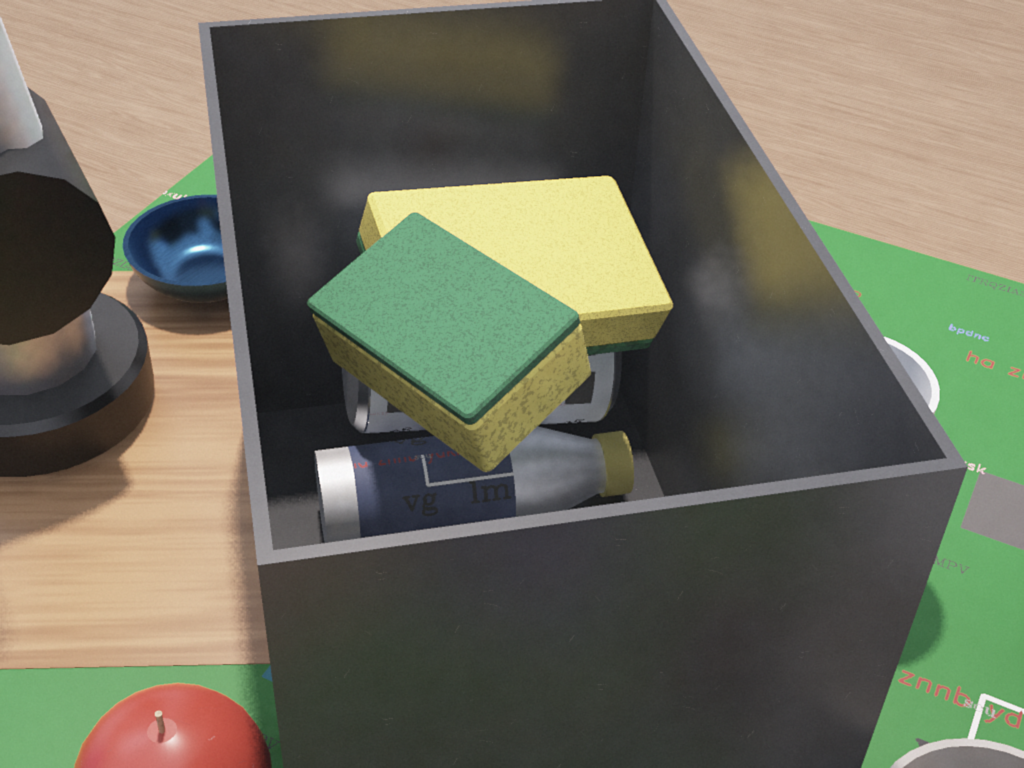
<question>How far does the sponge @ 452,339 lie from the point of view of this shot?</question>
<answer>48.0cm.</answer>
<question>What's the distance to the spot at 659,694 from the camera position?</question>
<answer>44.0cm.</answer>
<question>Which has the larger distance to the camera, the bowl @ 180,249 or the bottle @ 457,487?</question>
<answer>The bowl.</answer>
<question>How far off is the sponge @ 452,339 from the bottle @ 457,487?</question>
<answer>16.4cm.</answer>
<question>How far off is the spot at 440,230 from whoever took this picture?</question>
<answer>51.2cm.</answer>
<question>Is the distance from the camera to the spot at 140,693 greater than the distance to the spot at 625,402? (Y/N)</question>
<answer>N.</answer>
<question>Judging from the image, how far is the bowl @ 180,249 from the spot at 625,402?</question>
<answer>28.0cm.</answer>
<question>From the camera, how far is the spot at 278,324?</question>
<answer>68.6cm.</answer>
